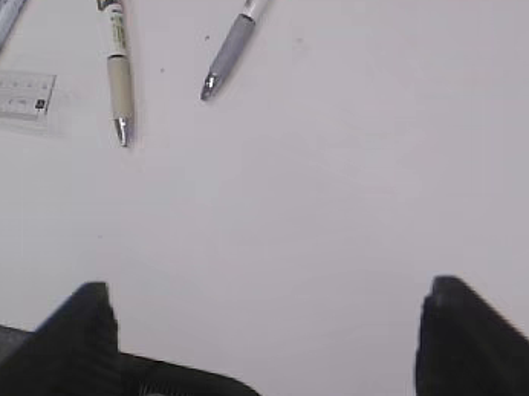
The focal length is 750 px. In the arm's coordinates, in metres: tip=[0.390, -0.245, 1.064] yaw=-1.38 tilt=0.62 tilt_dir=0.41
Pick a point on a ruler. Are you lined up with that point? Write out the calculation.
Ruler: at (17, 95)
Spot straight below the gripper: (336, 284)
Error right in the image ≈ -0.184 m
Error up in the image ≈ 0.112 m
Image right, in the arm's axes = (cos(yaw), sin(yaw)) = (cos(-1.38), sin(-1.38)) = (0.190, -0.982)
Image up, in the arm's axes = (-sin(yaw), cos(yaw)) = (0.982, 0.190)
Move = error right × image right + error up × image up = -0.184 × (0.190, -0.982) + 0.112 × (0.982, 0.190) = (0.075, 0.202) m
Goal = tip + move = (0.390, -0.245) + (0.075, 0.202) = (0.465, -0.043) m
Distance to move = √(0.075² + 0.202²) = 0.215 m
Lined up (within 0.02 m)? 0.215 ≥ 0.02, so no
